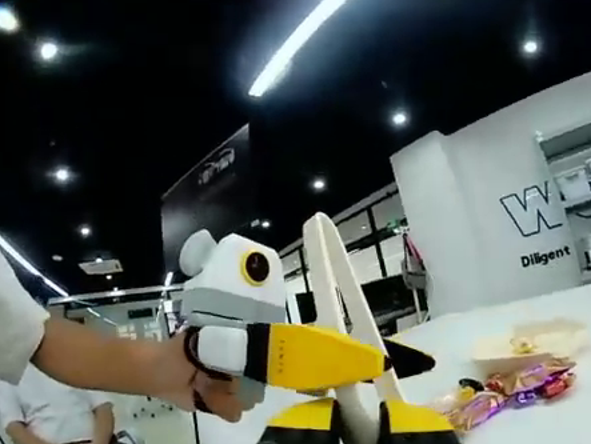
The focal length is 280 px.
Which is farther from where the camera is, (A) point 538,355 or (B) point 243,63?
(B) point 243,63

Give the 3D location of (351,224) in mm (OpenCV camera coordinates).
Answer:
(901, 39, 4484)

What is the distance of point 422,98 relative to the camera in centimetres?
256.5

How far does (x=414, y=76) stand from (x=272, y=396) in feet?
9.19

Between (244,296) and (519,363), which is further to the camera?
(519,363)

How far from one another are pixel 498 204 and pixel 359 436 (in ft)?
9.52

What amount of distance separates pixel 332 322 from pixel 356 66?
8.555 ft

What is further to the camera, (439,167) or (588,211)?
(439,167)

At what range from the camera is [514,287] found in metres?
2.01

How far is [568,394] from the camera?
132mm

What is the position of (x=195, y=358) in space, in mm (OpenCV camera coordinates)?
(-61, 74, 142)

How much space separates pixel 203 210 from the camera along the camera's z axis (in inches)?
37.53

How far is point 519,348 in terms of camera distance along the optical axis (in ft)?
0.92

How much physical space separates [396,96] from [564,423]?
3.00m

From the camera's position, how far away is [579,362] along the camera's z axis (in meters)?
0.18

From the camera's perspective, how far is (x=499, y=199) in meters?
2.22

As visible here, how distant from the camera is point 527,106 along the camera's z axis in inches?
76.29

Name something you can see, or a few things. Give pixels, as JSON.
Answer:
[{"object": "container", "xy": [532, 336]}]
